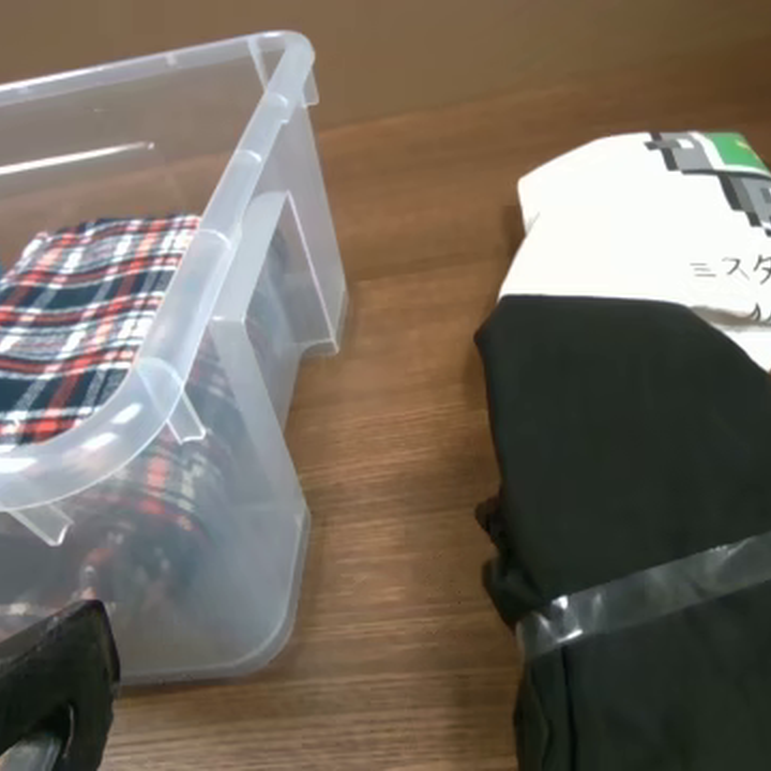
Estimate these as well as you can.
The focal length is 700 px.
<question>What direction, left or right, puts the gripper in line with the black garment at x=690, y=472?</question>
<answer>right</answer>
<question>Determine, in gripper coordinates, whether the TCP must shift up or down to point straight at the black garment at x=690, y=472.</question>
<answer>down</answer>
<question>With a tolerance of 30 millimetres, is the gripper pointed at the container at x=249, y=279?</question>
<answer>no</answer>
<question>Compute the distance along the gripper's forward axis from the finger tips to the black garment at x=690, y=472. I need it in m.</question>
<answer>0.105 metres</answer>
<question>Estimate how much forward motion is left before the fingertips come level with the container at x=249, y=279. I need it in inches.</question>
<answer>5.8 inches</answer>
